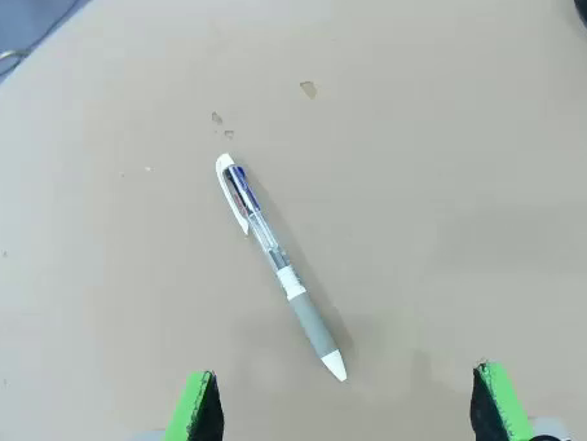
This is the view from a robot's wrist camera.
The depth of pixel (106, 8) is 32 cm.
The photo places pixel (276, 402) at a depth of 24 cm.
The distance from pixel (102, 413) to pixel (385, 211) is 22 cm.
Pixel (23, 272) sits deeper in the scene than pixel (343, 300), by 5 cm.
As far as I can tell, pixel (102, 413) is 27 cm from the camera.
